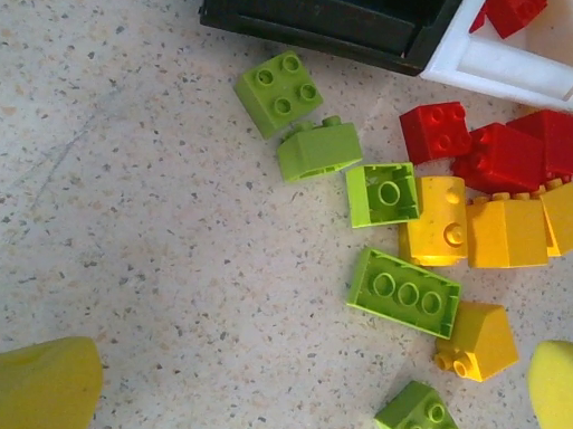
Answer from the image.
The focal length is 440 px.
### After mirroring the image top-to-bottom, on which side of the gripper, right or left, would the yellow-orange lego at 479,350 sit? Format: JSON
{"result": "right"}

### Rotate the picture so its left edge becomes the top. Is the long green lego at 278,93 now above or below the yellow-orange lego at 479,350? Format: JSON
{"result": "above"}

